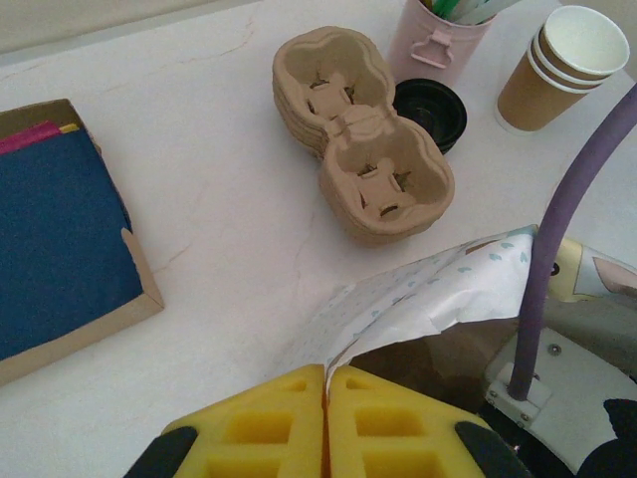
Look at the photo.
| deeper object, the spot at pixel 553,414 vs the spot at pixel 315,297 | The spot at pixel 315,297. |
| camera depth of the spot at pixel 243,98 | 448 millimetres. |
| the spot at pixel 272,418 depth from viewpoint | 72 millimetres. |
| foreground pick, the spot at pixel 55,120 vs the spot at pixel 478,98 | The spot at pixel 55,120. |
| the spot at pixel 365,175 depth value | 379 millimetres. |
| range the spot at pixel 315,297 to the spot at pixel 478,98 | 333 millimetres. |
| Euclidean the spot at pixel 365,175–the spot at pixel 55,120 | 301 millimetres. |
